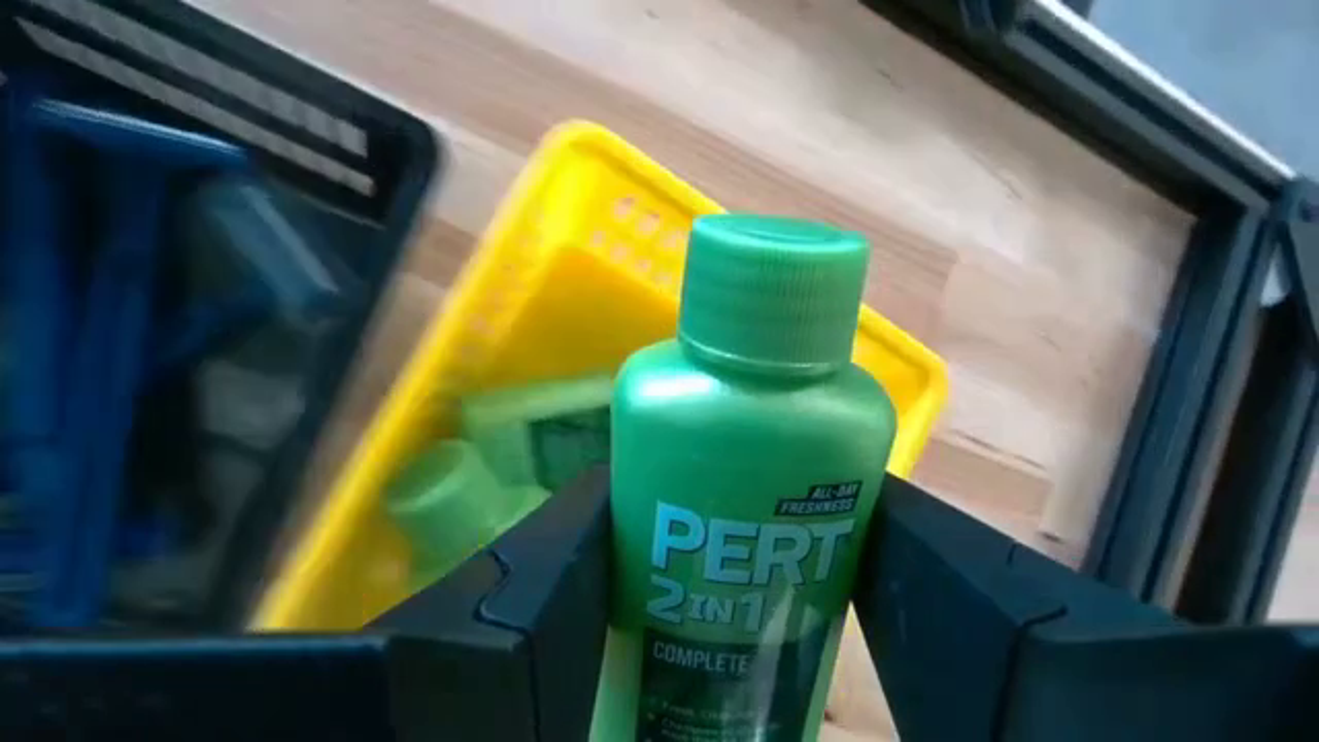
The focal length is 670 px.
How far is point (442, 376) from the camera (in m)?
0.133
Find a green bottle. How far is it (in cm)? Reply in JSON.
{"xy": [753, 423], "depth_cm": 7.5}
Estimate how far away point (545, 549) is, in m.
0.074
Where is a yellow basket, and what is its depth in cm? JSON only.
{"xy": [573, 266], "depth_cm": 14.2}
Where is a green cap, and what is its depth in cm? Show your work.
Pixel: (775, 268)
Endpoints: (685, 281), (858, 306)
Span in pixels = √((858 − 685)² + (306 − 281)²) = 175 px
True span ≈ 2.0 cm
Distance from the camera = focal length × true span / span in pixels = 670 × 2.0 / 175 = 7.7 cm
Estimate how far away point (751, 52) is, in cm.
20.6
